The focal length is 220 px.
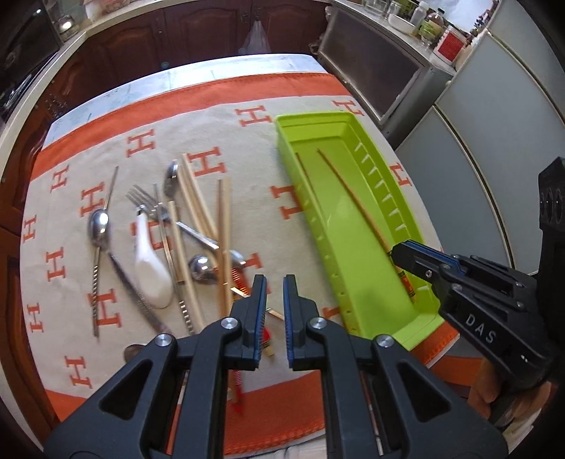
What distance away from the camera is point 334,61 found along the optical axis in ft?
2.537

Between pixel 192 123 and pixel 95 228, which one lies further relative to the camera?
pixel 192 123

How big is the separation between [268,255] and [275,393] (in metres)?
0.153

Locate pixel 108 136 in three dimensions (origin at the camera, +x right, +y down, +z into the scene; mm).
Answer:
(-276, -140, 257)

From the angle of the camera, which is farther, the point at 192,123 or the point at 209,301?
the point at 192,123

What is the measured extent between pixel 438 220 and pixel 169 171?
2.377 feet

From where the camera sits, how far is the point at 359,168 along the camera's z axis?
0.935 ft

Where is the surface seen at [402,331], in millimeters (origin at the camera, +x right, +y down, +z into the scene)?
(152, 132, 206)

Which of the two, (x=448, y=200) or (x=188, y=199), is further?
(x=448, y=200)

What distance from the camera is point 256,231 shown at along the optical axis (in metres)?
0.237

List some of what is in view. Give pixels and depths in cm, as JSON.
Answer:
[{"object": "cloth-covered bench", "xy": [247, 141], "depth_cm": 28.0}, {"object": "green tray", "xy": [357, 282], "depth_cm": 22.9}]

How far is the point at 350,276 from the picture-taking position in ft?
0.755

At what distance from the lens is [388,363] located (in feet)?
0.170

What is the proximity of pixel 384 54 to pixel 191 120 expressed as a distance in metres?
0.709

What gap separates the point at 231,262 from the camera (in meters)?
0.212

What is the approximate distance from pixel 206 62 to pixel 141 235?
1.268 feet

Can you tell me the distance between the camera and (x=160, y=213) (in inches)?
8.90

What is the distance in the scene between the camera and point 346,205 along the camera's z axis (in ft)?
0.858
